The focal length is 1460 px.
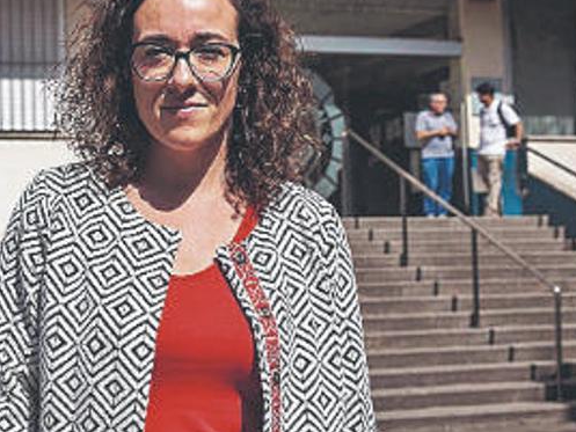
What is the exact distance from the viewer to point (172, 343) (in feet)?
7.38

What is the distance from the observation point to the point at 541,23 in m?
20.2

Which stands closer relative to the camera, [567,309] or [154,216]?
[154,216]

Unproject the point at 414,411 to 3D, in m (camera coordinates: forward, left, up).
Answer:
(13.01, -1.12, -1.74)

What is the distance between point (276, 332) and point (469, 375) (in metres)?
11.9

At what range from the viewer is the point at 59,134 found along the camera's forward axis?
2.91 m

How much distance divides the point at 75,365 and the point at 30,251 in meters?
0.21

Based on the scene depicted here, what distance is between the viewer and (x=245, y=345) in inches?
89.0

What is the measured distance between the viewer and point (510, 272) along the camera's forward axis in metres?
16.7

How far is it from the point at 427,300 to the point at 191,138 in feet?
43.6

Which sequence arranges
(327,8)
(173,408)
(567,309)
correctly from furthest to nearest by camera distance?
(327,8) > (567,309) > (173,408)

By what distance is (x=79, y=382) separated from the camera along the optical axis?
224 centimetres

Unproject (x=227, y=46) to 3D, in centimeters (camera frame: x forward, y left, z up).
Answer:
(247, 10, 29)

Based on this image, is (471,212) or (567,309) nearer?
(567,309)

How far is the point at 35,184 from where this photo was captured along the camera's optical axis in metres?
2.42

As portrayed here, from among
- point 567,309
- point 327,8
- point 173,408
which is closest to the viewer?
point 173,408

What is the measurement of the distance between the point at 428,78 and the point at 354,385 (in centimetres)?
1816

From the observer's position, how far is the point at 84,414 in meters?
2.23

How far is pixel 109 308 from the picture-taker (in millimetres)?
2247

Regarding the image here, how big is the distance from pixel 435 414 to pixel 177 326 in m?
10.8

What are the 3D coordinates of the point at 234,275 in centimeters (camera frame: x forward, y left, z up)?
(231, 8, -9)

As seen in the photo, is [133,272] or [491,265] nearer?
[133,272]

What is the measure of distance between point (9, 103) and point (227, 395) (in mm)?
15410
